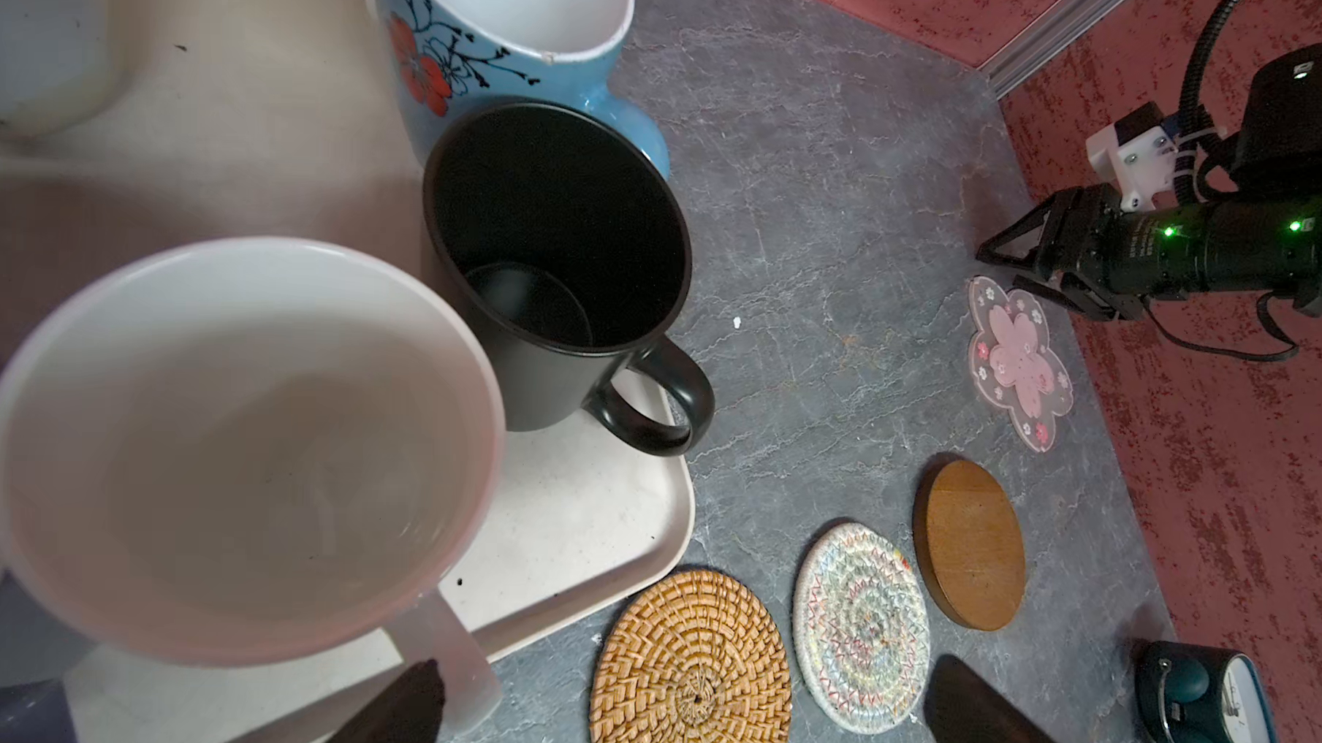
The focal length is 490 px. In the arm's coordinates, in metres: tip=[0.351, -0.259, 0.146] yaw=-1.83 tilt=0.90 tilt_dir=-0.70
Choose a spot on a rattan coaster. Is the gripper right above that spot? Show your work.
Rattan coaster: at (692, 684)
Spot straight below the gripper: (534, 634)
Error right in the picture ~ 0.077 m
Error up in the picture ~ -0.025 m
Picture right, in the arm's axes = (cos(yaw), sin(yaw)) = (cos(-1.83), sin(-1.83)) = (-0.256, -0.967)
Picture up, in the arm's axes = (-sin(yaw), cos(yaw)) = (0.967, -0.256)
Move = error right * picture right + error up * picture up = 0.077 * (-0.256, -0.967) + (-0.025) * (0.967, -0.256) = (-0.044, -0.068) m
Target = tip + move = (0.351, -0.259) + (-0.044, -0.068) = (0.307, -0.327) m
Length of the move = sqrt((-0.044)**2 + (-0.068)**2) = 0.081 m
Lined up (within 0.02 m)? 0.081 >= 0.02, so no
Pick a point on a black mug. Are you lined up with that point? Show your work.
Black mug: at (555, 254)
Spot straight below the gripper: (534, 634)
Error right in the picture ~ -0.007 m (as if seen from straight overhead; perspective puts the point's pixel right of the landing spot)
Error up in the picture ~ 0.151 m
Picture right, in the arm's axes = (cos(yaw), sin(yaw)) = (cos(-1.83), sin(-1.83)) = (-0.256, -0.967)
Picture up, in the arm's axes = (-sin(yaw), cos(yaw)) = (0.967, -0.256)
Move = error right * picture right + error up * picture up = -0.007 * (-0.256, -0.967) + 0.151 * (0.967, -0.256) = (0.148, -0.032) m
Target = tip + move = (0.351, -0.259) + (0.148, -0.032) = (0.499, -0.291) m
Length of the move = sqrt(0.148**2 + (-0.032)**2) = 0.151 m
Lined up (within 0.02 m)? 0.151 >= 0.02, so no
